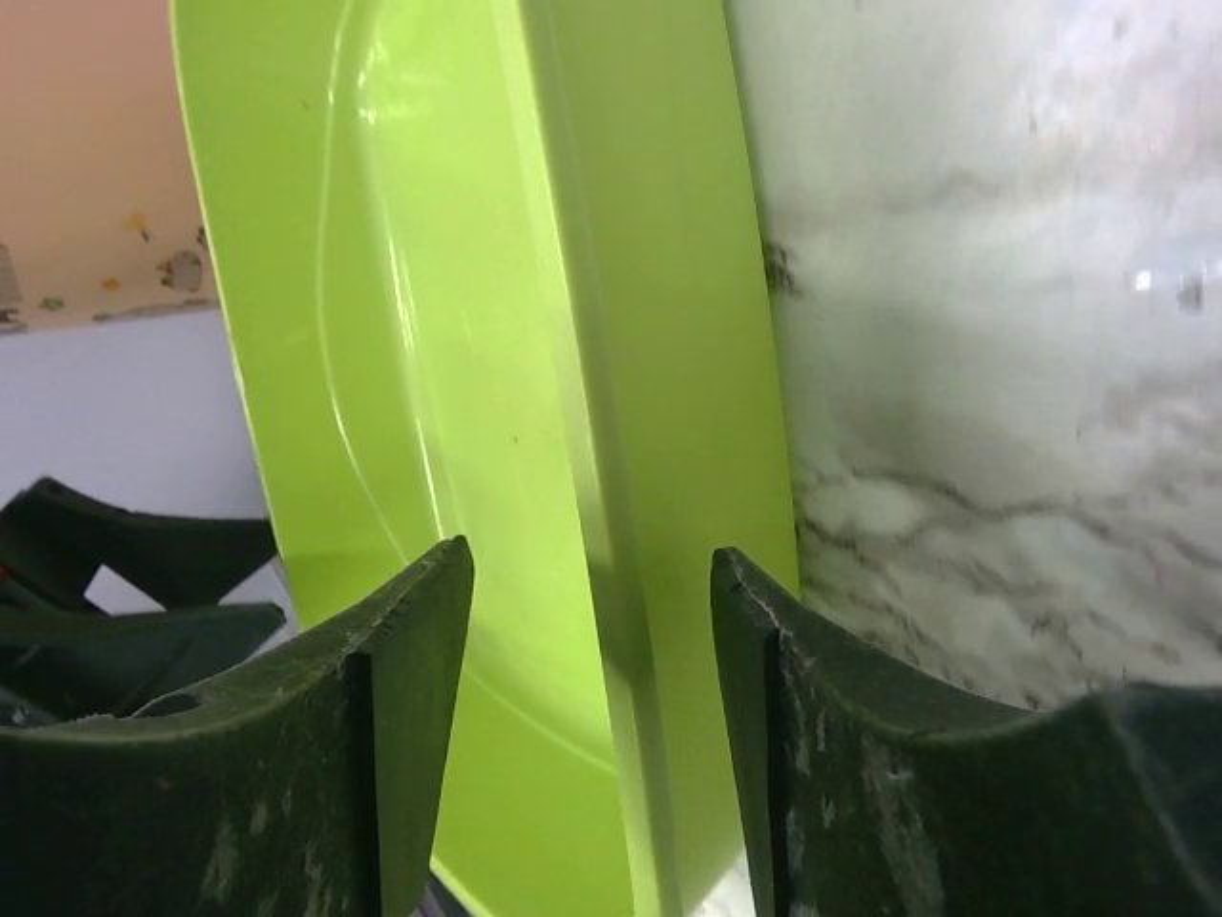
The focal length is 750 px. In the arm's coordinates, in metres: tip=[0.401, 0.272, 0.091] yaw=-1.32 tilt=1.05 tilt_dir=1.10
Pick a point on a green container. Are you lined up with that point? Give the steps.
Green container: at (482, 209)
Where the gripper would land, going straight down: (753, 513)
Error right in the picture ≈ -0.159 m
Error up in the picture ≈ 0.079 m
Picture right, in the arm's axes = (cos(yaw), sin(yaw)) = (cos(-1.32), sin(-1.32)) = (0.248, -0.969)
Picture up, in the arm's axes = (-sin(yaw), cos(yaw)) = (0.969, 0.248)
Move = error right × picture right + error up × picture up = -0.159 × (0.248, -0.969) + 0.079 × (0.969, 0.248) = (0.037, 0.174) m
Goal = tip + move = (0.401, 0.272) + (0.037, 0.174) = (0.438, 0.446) m
Distance to move = √(0.037² + 0.174²) = 0.178 m
Lined up (within 0.02 m)? 0.178 ≥ 0.02, so no
